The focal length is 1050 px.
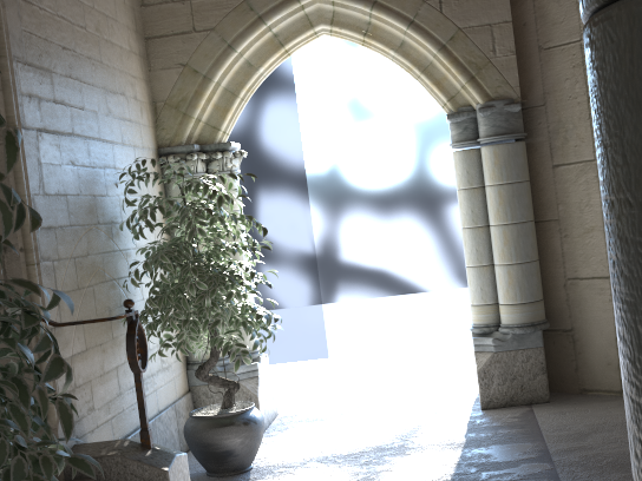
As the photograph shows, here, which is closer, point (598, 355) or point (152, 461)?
point (152, 461)

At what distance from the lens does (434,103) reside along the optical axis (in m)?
7.85

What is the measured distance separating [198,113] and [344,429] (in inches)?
80.0

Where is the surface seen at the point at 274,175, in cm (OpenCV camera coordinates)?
(-35, -50, 801)

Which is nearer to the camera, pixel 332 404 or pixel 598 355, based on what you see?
pixel 598 355

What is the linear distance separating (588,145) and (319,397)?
2.57 meters

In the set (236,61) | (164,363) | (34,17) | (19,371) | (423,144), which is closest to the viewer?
(19,371)

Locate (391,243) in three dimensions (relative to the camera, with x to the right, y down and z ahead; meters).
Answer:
(0.54, 0.02, 7.92)

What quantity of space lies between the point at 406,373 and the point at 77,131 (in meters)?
3.68

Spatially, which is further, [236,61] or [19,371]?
[236,61]

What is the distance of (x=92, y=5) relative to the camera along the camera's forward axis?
530 cm

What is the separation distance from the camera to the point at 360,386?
742 centimetres

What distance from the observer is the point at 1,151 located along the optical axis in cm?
418

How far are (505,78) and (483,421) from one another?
1950 mm

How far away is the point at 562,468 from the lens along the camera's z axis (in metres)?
4.50

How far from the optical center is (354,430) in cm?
590

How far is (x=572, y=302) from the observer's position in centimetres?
606

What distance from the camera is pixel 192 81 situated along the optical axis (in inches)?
243

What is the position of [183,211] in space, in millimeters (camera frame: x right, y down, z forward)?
(-652, -137, 5042)

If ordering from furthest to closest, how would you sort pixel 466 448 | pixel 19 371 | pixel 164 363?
pixel 164 363 → pixel 466 448 → pixel 19 371

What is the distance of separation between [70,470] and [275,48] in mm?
2989

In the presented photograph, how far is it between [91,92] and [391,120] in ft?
10.6

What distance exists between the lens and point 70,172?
4.70 m
